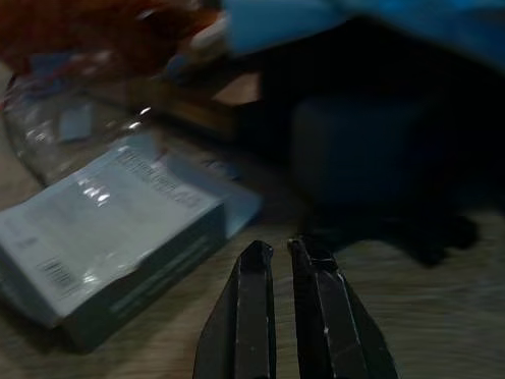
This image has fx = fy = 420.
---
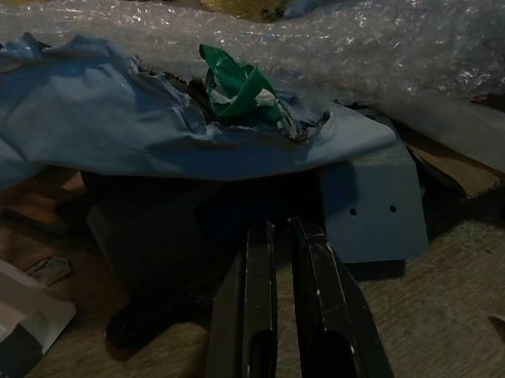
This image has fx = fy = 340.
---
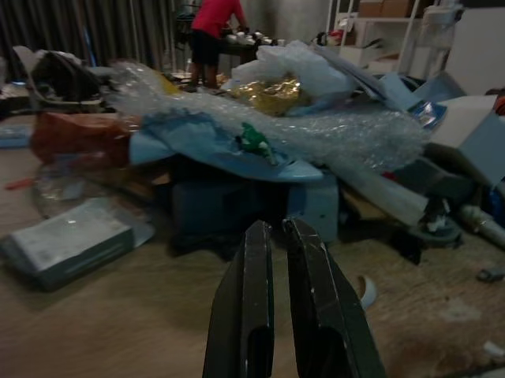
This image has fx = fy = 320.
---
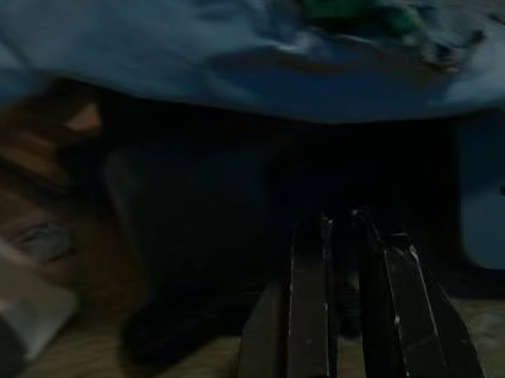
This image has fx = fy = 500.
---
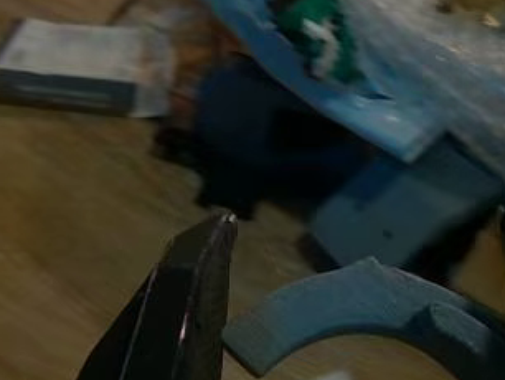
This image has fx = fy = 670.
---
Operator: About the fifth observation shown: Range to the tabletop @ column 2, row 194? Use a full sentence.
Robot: The tabletop @ column 2, row 194 lies at roughly 32.9 centimetres from the camera.
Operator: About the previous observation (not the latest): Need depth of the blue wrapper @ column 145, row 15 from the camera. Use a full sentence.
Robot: The distance between the lens and the blue wrapper @ column 145, row 15 is 9.9 centimetres.
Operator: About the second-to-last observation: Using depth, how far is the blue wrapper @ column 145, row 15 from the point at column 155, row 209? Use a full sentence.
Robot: The blue wrapper @ column 145, row 15 and the point at column 155, row 209 sit about 7.5 centimetres from each other.
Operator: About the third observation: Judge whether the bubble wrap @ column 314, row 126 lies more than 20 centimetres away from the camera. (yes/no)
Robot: yes
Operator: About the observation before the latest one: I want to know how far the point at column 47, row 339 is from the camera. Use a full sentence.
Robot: As far as I can tell, the point at column 47, row 339 is 18.0 centimetres from the camera.
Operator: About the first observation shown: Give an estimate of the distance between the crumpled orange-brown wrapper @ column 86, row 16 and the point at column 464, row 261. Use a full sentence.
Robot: The estimated distance from the point at column 464, row 261 to the crumpled orange-brown wrapper @ column 86, row 16 is 27.4 centimetres.
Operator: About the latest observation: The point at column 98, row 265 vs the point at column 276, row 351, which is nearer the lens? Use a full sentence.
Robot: Comparing how far the point at column 98, row 265 and the point at column 276, row 351 are from the camera, the nearer is the point at column 276, row 351.
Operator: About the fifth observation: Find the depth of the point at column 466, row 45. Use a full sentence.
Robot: The z-distance from the camera to the point at column 466, row 45 is 27.0 centimetres.
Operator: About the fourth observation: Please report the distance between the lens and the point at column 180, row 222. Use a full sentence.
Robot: The depth of the point at column 180, row 222 is 16.5 centimetres.
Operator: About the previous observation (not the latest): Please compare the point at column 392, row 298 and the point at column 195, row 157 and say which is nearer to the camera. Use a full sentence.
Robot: Looking at the point at column 392, row 298 and the point at column 195, row 157, the camera sits closer to the point at column 392, row 298.
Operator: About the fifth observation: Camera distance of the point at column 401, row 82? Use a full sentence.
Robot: The point at column 401, row 82 lies at roughly 27.8 centimetres from the camera.
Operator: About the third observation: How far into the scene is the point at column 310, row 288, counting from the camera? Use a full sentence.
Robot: The point at column 310, row 288 sits 7.3 centimetres from the camera.
